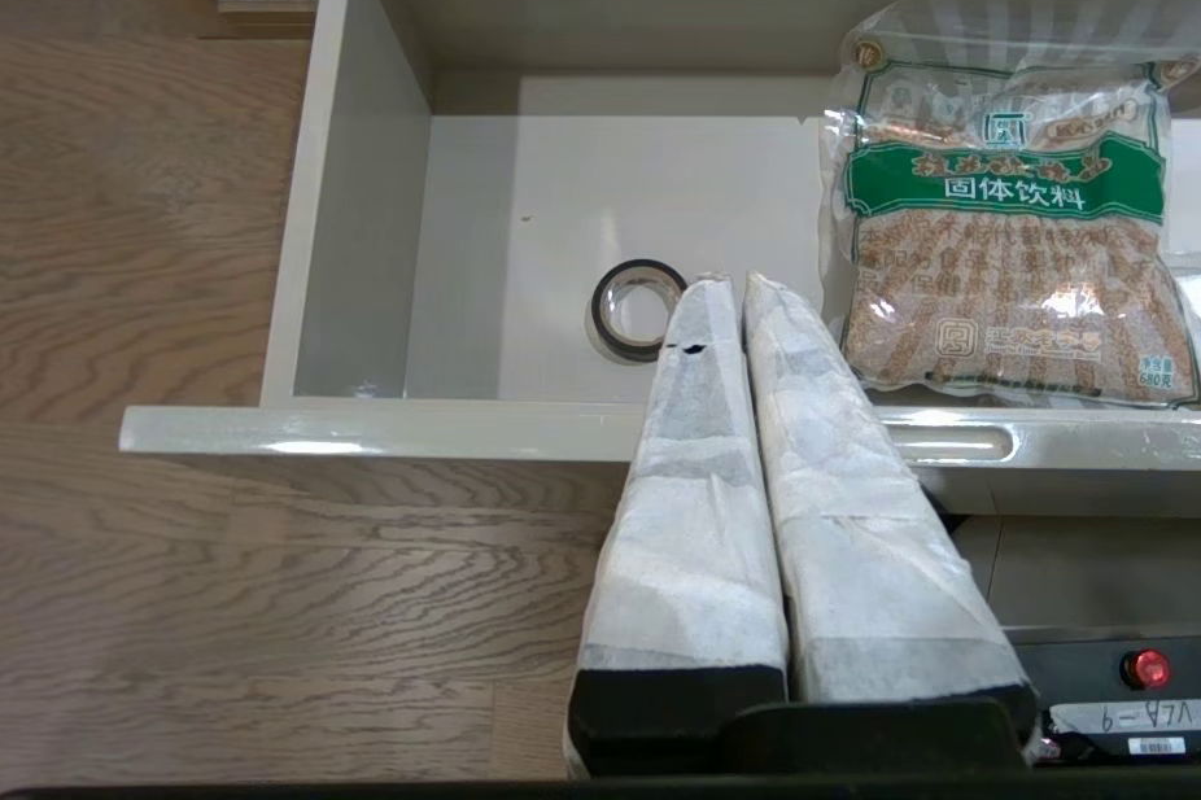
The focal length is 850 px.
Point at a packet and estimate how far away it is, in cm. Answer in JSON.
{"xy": [1008, 243], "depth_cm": 50.6}
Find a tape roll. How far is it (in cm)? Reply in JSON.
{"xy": [638, 306], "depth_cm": 56.4}
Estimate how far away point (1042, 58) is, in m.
0.535
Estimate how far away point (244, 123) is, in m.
1.080
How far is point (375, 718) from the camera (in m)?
0.886
